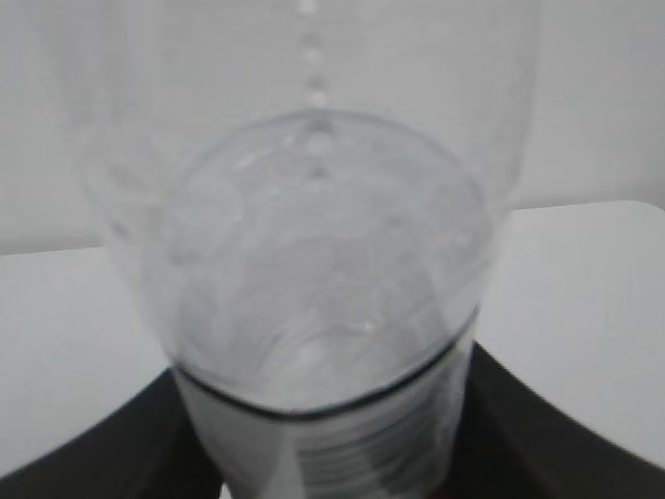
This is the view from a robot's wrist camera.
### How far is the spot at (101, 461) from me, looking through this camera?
66 millimetres

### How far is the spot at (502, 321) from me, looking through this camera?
368 millimetres

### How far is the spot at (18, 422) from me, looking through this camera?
331 millimetres

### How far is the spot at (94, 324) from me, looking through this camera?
405 millimetres

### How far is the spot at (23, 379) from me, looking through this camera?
362 millimetres

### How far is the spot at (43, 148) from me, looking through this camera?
448 millimetres

